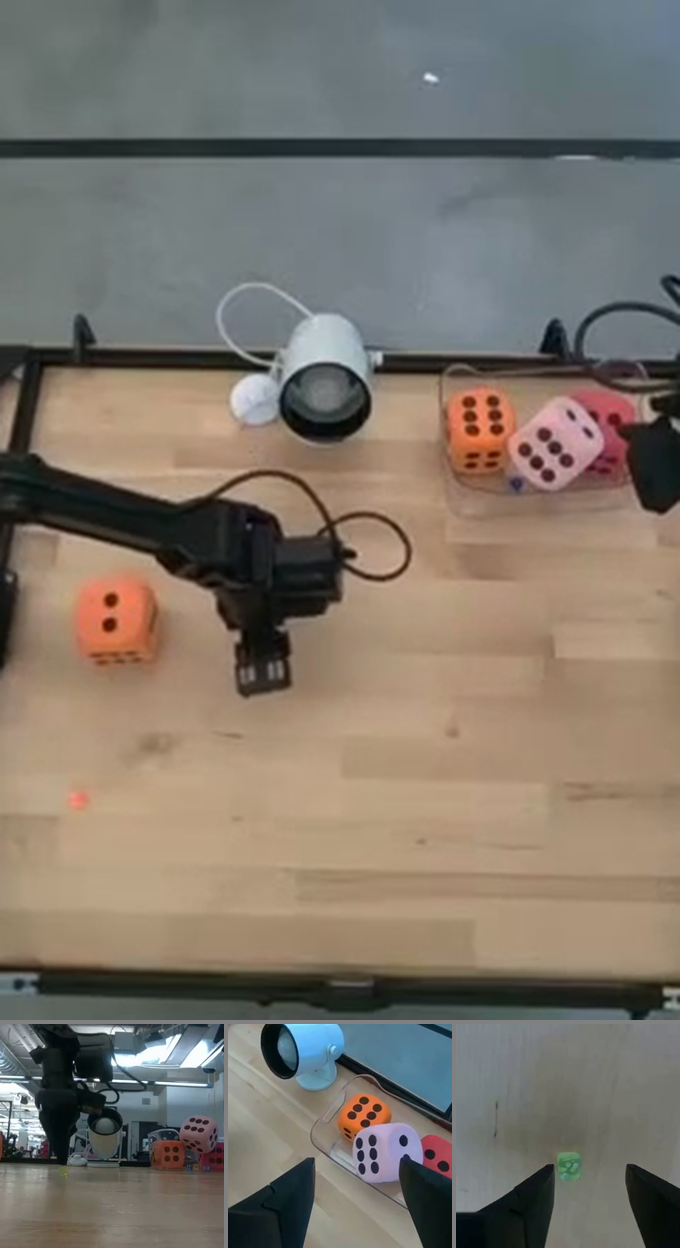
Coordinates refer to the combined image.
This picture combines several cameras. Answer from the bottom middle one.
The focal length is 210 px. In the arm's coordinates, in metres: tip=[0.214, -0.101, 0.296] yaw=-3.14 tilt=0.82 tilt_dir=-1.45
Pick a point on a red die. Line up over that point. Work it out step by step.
Red die: at (442, 1156)
Going straight down, the gripper lands at: (366, 1215)
Offset right in the image ≈ 0.129 m
Offset up in the image ≈ 0.085 m
Image right, in the arm's axes = (cos(yaw), sin(yaw)) = (cos(-3.14), sin(-3.14)) = (-1.000, -0.002)
Image up, in the arm's axes = (-sin(yaw), cos(yaw)) = (0.002, -1.000)
Move = offset right × image right + offset up × image up = 0.129 × (-1.000, -0.002) + 0.085 × (0.002, -1.000) = (-0.129, -0.085) m
Goal = tip + move = (0.214, -0.101) + (-0.129, -0.085) = (0.085, -0.186) m
Length of the move = √((-0.129)² + (-0.085)²) = 0.154 m
Lined up before the move (within 0.02 m)? 0.154 ≥ 0.02, so no
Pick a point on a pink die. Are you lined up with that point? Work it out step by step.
Pink die: at (385, 1152)
Going straight down, the gripper lands at: (366, 1215)
Offset right in the image ≈ 0.030 m
Offset up in the image ≈ 0.070 m
Image right, in the arm's axes = (cos(yaw), sin(yaw)) = (cos(-3.14), sin(-3.14)) = (-1.000, -0.002)
Image up, in the arm's axes = (-sin(yaw), cos(yaw)) = (0.002, -1.000)
Move = offset right × image right + offset up × image up = 0.030 × (-1.000, -0.002) + 0.070 × (0.002, -1.000) = (-0.030, -0.070) m
Goal = tip + move = (0.214, -0.101) + (-0.030, -0.070) = (0.184, -0.171) m
Length of the move = √((-0.030)² + (-0.070)²) = 0.076 m
Lined up (within 0.02 m)? 0.076 ≥ 0.02, so no
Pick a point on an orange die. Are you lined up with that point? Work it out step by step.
Orange die: at (364, 1114)
Going straight down, the gripper lands at: (366, 1215)
Offset right in the image ≈ 0.006 m
Offset up in the image ≈ 0.166 m
Image right, in the arm's axes = (cos(yaw), sin(yaw)) = (cos(-3.14), sin(-3.14)) = (-1.000, -0.002)
Image up, in the arm's axes = (-sin(yaw), cos(yaw)) = (0.002, -1.000)
Move = offset right × image right + offset up × image up = 0.006 × (-1.000, -0.002) + 0.166 × (0.002, -1.000) = (-0.006, -0.166) m
Goal = tip + move = (0.214, -0.101) + (-0.006, -0.166) = (0.208, -0.267) m
Length of the move = √((-0.006)² + (-0.166)²) = 0.166 m
Lined up (within 0.02 m)? 0.166 ≥ 0.02, so no
